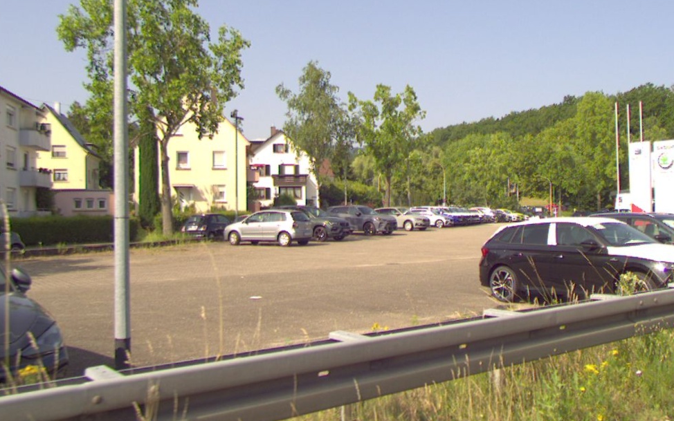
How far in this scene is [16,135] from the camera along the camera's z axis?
157 ft

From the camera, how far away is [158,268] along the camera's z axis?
59.7 feet

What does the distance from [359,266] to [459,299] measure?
6087 millimetres

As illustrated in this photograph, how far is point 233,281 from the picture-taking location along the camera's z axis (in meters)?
14.9

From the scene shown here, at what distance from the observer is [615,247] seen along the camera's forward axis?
10684 millimetres

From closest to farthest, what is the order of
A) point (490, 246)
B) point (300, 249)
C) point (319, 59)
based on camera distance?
point (490, 246) < point (300, 249) < point (319, 59)

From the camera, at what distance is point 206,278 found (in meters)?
15.4

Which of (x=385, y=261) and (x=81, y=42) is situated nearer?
(x=385, y=261)

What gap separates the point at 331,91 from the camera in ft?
145

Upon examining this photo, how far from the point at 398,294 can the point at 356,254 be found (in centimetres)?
996

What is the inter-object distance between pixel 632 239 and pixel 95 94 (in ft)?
77.1

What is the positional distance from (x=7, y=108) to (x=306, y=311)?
139ft

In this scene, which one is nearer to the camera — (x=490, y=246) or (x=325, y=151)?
(x=490, y=246)

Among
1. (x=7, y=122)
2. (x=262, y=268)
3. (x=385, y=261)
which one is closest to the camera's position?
(x=262, y=268)

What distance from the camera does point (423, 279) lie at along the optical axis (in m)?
15.2

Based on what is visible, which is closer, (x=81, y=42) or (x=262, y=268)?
(x=262, y=268)

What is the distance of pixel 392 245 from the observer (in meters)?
26.9

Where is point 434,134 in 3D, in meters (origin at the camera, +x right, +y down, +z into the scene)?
(9.15, -6.82, 63.79)

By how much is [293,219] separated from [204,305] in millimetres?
16227

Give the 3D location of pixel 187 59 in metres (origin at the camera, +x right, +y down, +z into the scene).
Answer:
(-6.15, -6.02, 28.50)

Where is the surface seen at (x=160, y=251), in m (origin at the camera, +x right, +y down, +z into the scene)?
(-6.18, 1.38, 24.31)

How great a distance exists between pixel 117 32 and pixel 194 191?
5280 cm

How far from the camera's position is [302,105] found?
44152 mm
